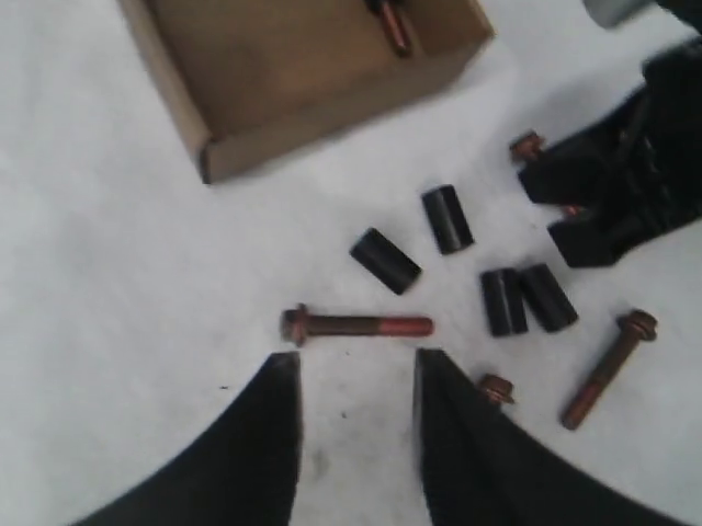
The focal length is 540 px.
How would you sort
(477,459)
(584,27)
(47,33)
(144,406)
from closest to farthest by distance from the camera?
(477,459) → (144,406) → (47,33) → (584,27)

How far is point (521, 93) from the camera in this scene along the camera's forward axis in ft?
1.11

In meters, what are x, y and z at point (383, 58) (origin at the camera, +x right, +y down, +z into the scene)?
(0.019, -0.110, 0.328)

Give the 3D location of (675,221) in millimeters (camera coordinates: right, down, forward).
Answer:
(152, -8, 257)

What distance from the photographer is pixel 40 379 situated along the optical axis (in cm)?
24.6

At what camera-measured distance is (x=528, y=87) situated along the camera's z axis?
1.119 feet

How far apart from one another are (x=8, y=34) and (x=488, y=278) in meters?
0.29

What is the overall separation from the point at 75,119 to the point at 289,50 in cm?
12.2

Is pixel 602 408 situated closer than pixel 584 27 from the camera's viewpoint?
Yes

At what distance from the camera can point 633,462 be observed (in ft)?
0.93

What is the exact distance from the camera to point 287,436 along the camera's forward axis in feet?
0.32

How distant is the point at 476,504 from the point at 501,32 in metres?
0.34

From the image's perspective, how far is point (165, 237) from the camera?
0.28 m

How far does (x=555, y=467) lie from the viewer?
0.239 ft

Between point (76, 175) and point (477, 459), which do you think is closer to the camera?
point (477, 459)

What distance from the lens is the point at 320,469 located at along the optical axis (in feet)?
0.84

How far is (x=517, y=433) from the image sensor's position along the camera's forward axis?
0.08 meters

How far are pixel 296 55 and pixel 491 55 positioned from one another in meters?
0.12

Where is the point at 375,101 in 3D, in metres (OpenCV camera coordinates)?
(0.013, -0.075, 0.295)

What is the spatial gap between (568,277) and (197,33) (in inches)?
9.94

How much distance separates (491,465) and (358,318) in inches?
7.96

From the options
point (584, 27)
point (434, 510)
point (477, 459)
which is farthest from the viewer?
point (584, 27)

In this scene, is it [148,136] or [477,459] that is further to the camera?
[148,136]
